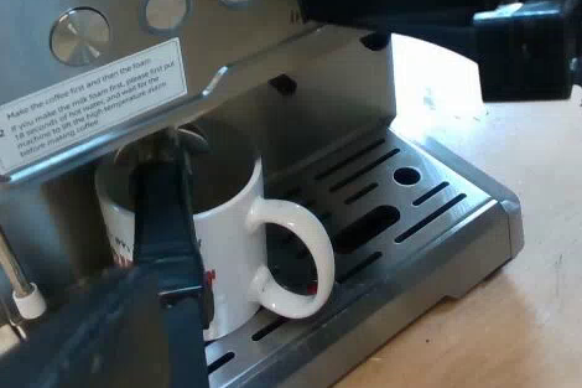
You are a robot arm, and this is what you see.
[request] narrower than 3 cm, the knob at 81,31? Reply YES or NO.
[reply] YES
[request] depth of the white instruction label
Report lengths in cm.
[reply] 24.0 cm
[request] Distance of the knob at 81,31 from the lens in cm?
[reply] 23.3 cm
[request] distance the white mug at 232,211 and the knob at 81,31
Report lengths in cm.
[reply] 14.3 cm
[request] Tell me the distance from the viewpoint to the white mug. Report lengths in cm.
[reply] 35.7 cm
